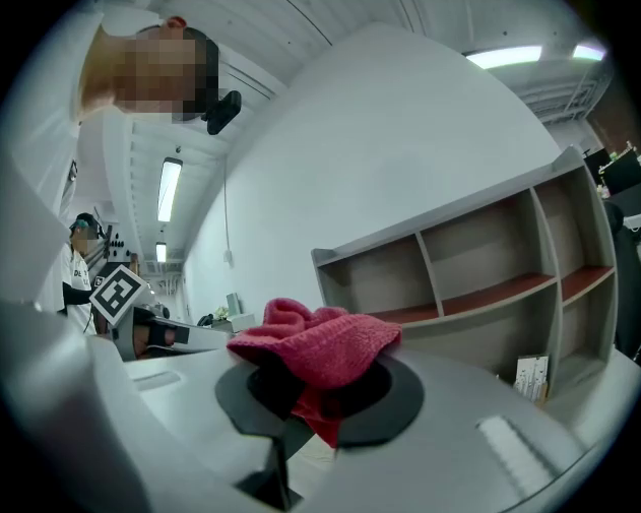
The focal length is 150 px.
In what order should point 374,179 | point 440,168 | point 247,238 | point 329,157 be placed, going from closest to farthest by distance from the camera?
point 440,168 → point 374,179 → point 329,157 → point 247,238

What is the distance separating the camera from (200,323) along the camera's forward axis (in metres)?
1.45

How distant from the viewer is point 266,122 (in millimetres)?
981

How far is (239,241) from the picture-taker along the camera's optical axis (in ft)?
3.67

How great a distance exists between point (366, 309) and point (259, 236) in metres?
0.77

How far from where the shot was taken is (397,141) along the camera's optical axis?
0.45 m

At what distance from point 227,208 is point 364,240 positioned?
53.52 inches

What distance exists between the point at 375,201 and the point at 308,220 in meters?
0.32

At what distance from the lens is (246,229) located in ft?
3.46

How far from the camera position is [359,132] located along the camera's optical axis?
53.6 centimetres

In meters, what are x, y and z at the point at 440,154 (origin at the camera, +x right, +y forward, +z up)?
(0.389, 0.366, 0.328)

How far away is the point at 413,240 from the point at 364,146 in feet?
1.39

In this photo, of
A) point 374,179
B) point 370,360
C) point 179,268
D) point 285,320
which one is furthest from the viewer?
point 179,268

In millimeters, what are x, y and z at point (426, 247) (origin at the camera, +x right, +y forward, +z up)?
(313, 404, 26)

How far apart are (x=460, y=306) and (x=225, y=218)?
170.0cm

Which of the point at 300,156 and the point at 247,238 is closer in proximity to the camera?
the point at 300,156

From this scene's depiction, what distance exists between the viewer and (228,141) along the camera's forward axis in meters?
1.33

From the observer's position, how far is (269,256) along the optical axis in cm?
87.8

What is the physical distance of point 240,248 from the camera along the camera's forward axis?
43.60 inches

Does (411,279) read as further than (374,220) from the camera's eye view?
No

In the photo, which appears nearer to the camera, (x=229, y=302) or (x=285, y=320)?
(x=285, y=320)

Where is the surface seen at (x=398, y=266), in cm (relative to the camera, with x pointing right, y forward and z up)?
(25.1, 46.2, -3.3)

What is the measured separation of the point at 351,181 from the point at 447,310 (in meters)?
0.54
